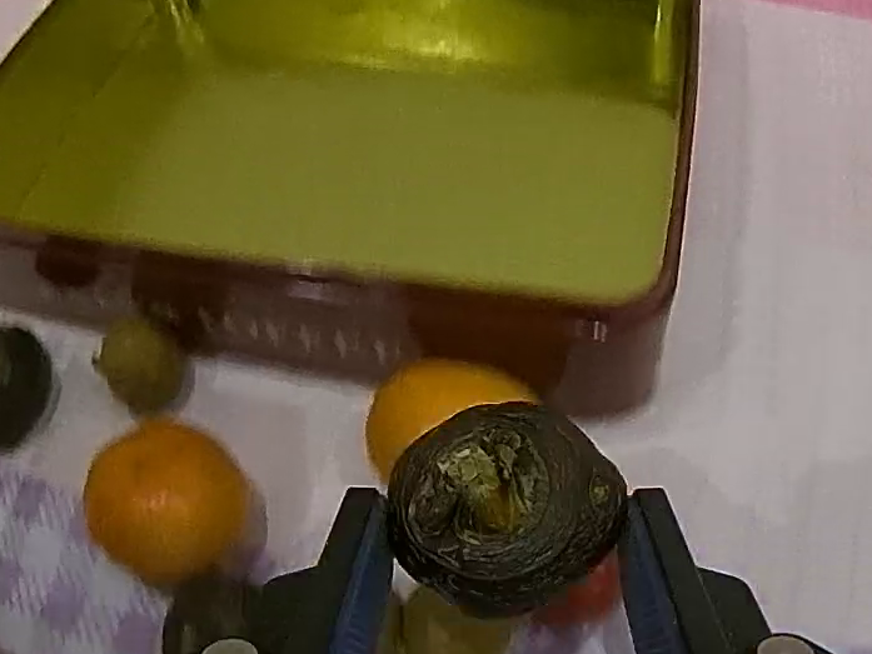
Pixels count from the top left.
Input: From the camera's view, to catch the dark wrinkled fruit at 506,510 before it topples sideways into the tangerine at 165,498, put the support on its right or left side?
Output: left
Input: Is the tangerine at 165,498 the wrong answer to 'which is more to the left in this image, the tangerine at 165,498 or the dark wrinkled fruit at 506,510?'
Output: no
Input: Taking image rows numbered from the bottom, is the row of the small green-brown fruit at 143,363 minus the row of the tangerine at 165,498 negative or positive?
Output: positive
